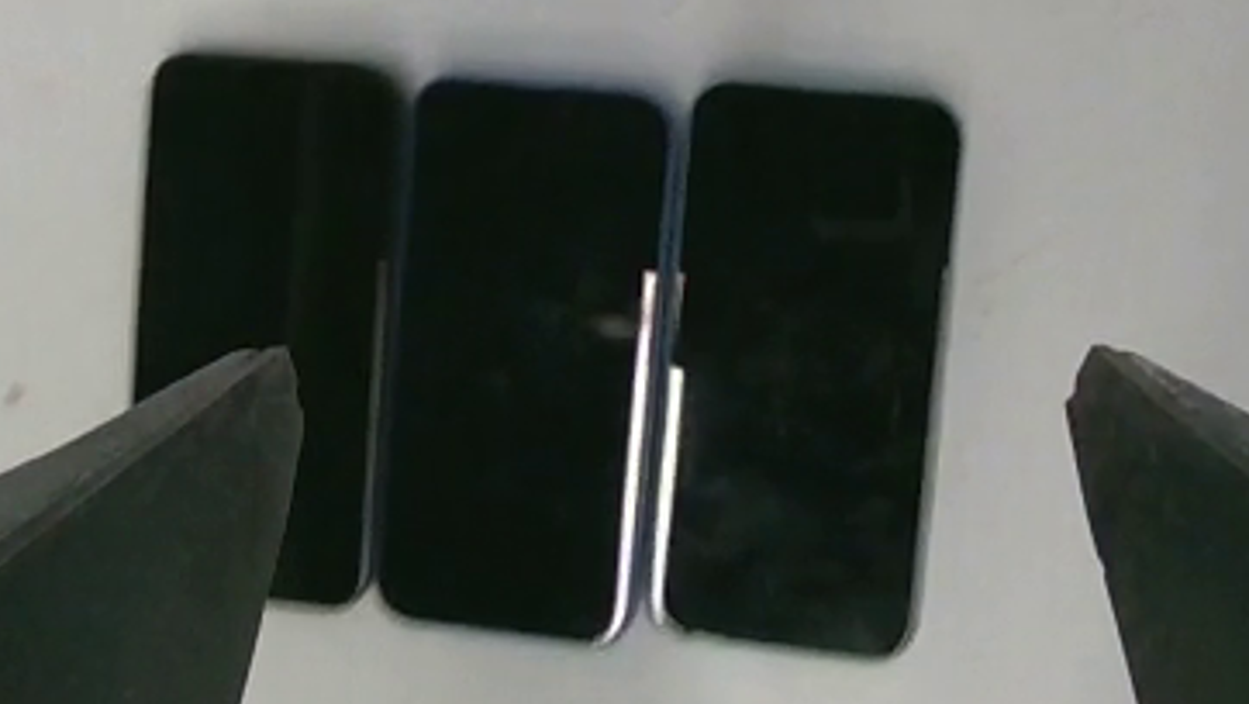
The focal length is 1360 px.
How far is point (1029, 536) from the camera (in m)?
0.352
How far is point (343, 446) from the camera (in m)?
0.363
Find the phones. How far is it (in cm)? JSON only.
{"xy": [543, 364], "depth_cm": 35.7}
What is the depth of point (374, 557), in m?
0.364
